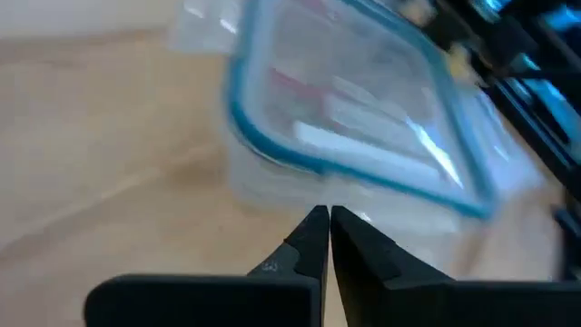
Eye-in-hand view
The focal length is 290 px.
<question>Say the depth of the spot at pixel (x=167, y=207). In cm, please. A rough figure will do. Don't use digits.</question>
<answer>seventeen centimetres</answer>
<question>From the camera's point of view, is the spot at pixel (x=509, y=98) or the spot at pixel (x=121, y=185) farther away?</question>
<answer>the spot at pixel (x=509, y=98)</answer>
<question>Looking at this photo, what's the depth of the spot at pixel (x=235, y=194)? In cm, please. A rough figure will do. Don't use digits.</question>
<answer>nineteen centimetres</answer>
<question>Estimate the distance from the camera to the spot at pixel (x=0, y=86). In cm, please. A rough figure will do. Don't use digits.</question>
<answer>fifteen centimetres</answer>
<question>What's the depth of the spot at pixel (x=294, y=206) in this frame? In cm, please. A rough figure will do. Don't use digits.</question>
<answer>twenty-one centimetres</answer>
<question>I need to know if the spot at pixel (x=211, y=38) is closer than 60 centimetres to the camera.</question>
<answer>yes</answer>
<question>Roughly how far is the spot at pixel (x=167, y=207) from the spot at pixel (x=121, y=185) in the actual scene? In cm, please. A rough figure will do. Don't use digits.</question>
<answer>three centimetres</answer>
